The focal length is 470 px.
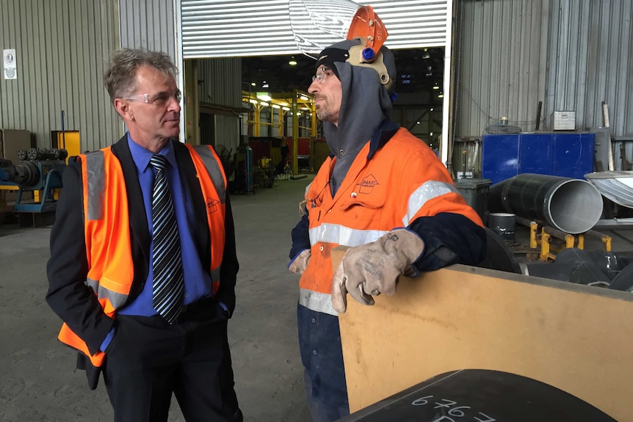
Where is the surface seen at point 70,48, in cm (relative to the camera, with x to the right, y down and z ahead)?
(-615, -406, 1185)

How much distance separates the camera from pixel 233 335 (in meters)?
3.67

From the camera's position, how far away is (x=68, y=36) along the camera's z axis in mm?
11812

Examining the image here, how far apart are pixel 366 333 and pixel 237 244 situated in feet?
19.5

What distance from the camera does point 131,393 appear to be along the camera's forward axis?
1549 millimetres

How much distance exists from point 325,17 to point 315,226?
1.21 meters

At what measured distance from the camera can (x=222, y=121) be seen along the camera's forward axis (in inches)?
619

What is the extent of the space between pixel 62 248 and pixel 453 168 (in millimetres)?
8709

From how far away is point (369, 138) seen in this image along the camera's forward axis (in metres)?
1.54

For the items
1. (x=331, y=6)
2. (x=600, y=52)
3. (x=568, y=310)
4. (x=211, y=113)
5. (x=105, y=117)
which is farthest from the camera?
(x=211, y=113)

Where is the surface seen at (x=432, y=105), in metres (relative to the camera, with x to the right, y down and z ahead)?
(7.11, -6.50, 29.11)

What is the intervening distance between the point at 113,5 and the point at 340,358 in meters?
12.3

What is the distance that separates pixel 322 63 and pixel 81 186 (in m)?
0.88

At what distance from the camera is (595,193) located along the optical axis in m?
5.99

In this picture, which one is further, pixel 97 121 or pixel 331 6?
pixel 97 121

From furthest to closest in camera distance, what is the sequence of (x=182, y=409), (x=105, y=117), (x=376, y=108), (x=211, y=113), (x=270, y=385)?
(x=211, y=113)
(x=105, y=117)
(x=270, y=385)
(x=182, y=409)
(x=376, y=108)

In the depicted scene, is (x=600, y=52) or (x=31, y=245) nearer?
(x=31, y=245)

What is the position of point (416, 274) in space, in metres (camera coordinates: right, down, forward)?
(0.21, 0.13, 1.00)

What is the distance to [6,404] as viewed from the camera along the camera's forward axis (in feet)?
8.84

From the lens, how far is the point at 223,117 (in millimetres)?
15727

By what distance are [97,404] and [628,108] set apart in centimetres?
947

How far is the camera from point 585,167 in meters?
7.92

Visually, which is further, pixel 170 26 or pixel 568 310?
pixel 170 26
